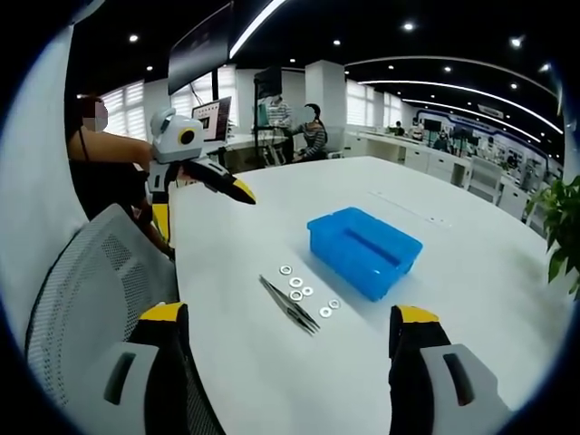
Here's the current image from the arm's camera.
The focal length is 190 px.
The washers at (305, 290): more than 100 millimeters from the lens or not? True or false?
True.
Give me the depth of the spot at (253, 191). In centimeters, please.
Roughly 60.2 centimeters.
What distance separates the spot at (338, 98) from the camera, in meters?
Roughly 3.764 meters.
